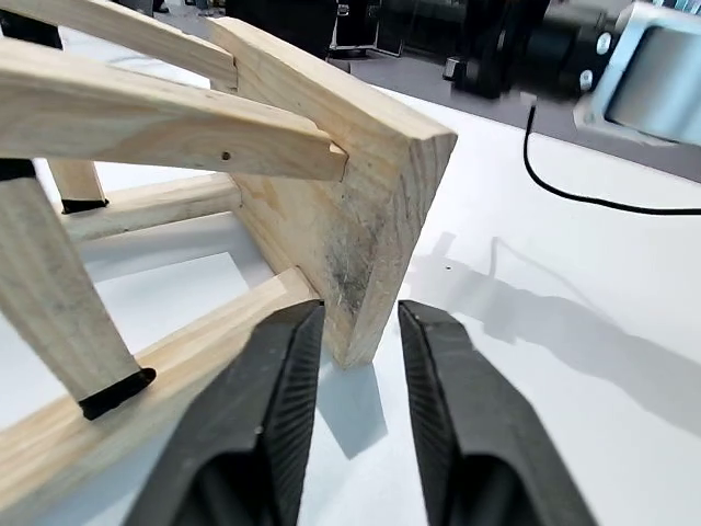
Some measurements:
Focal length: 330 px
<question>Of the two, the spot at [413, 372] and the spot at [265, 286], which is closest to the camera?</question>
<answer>the spot at [413, 372]</answer>
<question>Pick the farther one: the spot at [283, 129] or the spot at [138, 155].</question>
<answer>the spot at [283, 129]</answer>
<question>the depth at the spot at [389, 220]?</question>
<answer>12.0 centimetres</answer>
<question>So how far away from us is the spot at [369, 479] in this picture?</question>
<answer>15.9 centimetres</answer>
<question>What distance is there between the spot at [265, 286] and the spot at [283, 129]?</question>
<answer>9.8 centimetres</answer>
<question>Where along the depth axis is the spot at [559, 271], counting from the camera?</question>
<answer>29.7 centimetres</answer>
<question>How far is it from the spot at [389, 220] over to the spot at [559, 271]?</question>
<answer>24.5 centimetres</answer>
